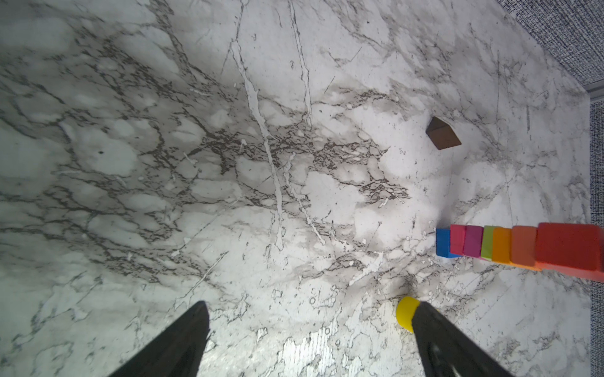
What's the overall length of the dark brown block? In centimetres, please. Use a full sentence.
Tip to tip, the dark brown block measures about 3.7 cm.
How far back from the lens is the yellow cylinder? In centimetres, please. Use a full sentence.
Measured from the camera, the yellow cylinder is 21.4 cm away.
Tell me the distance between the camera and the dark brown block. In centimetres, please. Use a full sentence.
The dark brown block has a depth from the camera of 23.9 cm.
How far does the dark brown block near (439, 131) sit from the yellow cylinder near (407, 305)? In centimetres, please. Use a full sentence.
distance from the yellow cylinder near (407, 305) to the dark brown block near (439, 131) is roughly 18.0 cm
